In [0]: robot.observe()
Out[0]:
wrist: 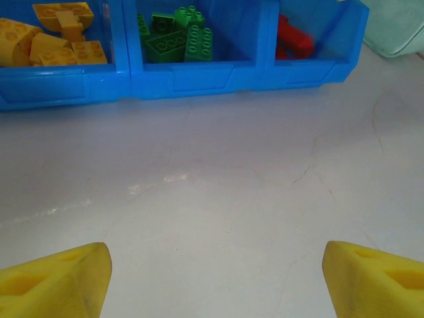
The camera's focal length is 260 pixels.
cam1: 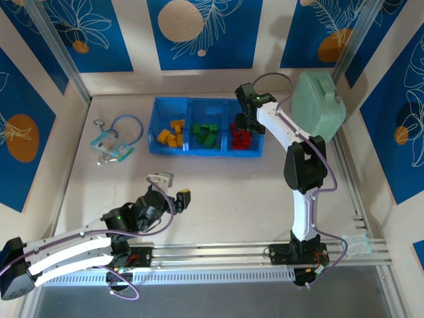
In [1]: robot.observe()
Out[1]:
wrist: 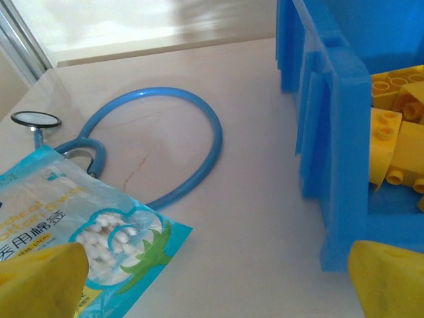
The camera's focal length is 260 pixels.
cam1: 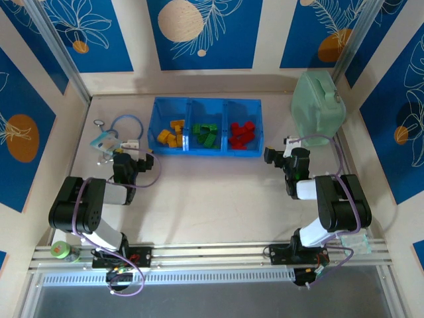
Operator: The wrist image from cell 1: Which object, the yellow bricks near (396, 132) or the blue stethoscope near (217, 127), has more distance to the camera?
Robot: blue stethoscope
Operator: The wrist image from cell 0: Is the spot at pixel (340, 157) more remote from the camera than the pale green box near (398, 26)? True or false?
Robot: false
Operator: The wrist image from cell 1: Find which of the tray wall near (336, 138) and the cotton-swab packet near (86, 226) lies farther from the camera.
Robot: cotton-swab packet
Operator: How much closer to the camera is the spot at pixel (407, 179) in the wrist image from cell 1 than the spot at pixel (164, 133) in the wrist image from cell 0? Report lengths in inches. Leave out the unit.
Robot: 4.4
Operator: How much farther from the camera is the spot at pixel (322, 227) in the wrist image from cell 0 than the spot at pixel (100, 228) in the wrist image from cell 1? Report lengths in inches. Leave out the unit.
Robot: 3.8
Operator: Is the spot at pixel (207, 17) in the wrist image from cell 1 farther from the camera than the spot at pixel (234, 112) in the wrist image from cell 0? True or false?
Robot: true
